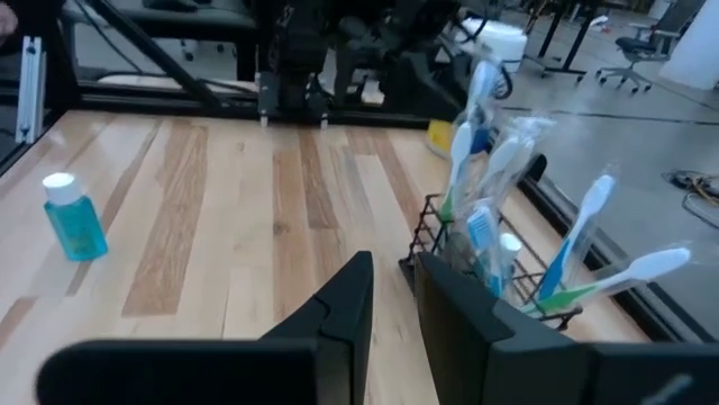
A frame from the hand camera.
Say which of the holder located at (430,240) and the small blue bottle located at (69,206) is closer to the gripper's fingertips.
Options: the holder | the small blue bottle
the holder
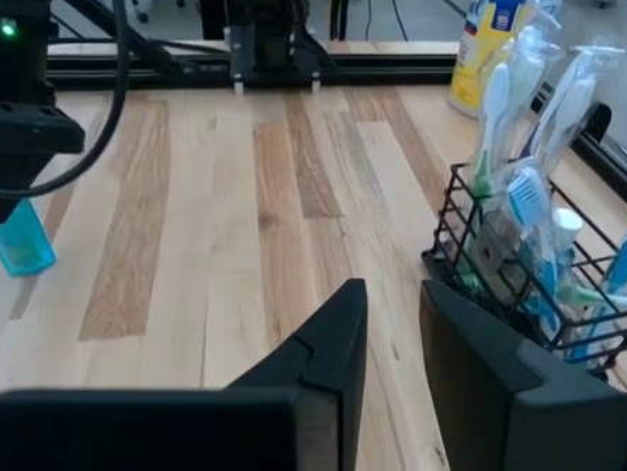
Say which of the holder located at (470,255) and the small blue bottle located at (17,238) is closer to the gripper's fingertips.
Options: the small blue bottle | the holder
the holder
